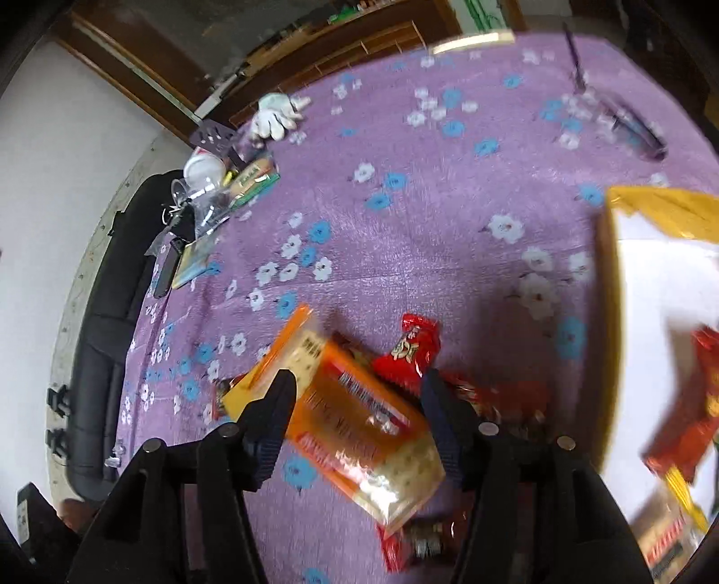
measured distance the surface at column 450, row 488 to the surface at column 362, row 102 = 0.423 m
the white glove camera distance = 0.377 m
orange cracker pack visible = 1
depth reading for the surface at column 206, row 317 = 0.279 m
